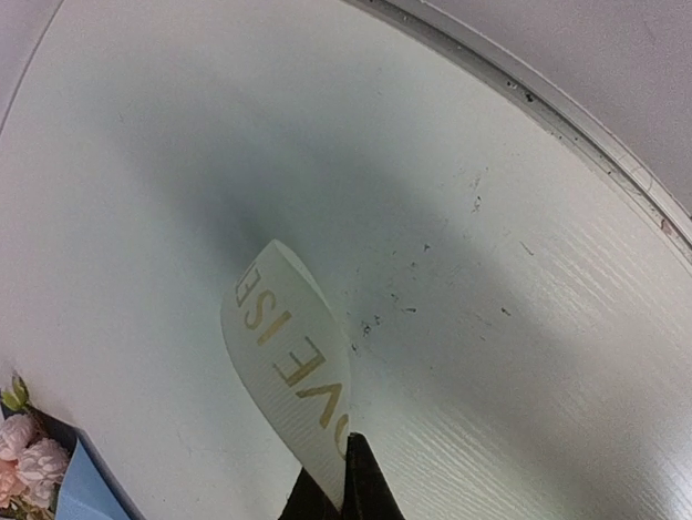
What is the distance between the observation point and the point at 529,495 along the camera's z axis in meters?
0.172

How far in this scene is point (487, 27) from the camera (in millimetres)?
160

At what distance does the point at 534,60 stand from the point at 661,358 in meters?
0.168

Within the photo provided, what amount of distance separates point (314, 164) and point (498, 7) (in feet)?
0.428

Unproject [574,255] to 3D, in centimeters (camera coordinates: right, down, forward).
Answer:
(10.9, -0.2, 16.1)

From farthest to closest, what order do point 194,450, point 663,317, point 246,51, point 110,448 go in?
point 110,448, point 194,450, point 246,51, point 663,317

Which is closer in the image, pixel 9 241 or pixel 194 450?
pixel 194 450

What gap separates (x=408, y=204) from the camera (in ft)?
0.591

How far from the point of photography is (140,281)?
0.228m

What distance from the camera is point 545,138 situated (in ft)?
0.526

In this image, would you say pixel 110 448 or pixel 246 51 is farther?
pixel 110 448

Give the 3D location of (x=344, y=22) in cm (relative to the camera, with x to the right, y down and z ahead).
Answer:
(0.0, -12.9, 18.1)

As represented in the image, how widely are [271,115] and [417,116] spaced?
0.257 feet

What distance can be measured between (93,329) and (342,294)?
0.203 m

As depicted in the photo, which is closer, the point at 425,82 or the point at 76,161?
the point at 425,82

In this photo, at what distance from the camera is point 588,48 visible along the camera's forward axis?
5.82 inches

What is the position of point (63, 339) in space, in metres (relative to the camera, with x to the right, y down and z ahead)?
(-0.240, 0.069, 0.259)

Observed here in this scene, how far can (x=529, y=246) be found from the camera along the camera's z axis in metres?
0.167

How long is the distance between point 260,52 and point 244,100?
30 millimetres

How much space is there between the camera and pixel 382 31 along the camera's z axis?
0.577ft

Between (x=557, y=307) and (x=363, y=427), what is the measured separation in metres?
0.118

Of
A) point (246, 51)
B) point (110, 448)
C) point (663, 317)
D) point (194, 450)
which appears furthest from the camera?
point (110, 448)

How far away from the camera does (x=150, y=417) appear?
0.777ft
